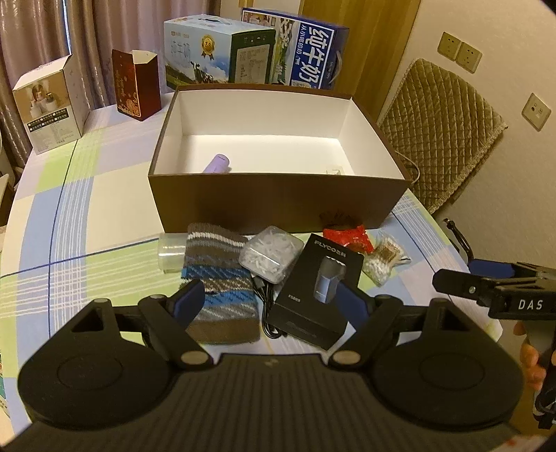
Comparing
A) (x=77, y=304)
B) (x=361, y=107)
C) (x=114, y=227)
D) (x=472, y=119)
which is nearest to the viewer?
(x=77, y=304)

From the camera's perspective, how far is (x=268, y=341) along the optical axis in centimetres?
28.4

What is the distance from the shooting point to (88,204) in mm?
359

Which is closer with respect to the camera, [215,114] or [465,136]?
[215,114]

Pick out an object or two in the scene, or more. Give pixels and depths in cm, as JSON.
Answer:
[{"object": "counter", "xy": [87, 216], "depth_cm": 34.6}, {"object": "striped knit pouch", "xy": [221, 285], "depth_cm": 28.5}, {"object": "brown box", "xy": [278, 205], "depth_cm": 32.7}]

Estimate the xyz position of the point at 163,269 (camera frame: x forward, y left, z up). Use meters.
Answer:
(0.310, 0.140, -0.061)

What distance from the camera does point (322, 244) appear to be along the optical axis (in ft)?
1.068

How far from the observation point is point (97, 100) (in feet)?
3.519

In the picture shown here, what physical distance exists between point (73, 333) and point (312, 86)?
0.666 metres

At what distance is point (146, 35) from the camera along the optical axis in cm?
94.5

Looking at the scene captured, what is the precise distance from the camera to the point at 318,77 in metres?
0.558

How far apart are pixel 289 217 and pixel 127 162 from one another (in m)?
0.324

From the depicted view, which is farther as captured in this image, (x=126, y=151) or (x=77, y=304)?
(x=126, y=151)

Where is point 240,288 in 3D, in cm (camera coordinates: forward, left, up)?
(29.0, 3.6, -7.6)

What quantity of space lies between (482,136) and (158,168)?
865 millimetres

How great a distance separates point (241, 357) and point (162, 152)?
0.314 meters

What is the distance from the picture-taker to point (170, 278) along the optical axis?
31.6cm

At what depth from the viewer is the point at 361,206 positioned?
0.354 meters
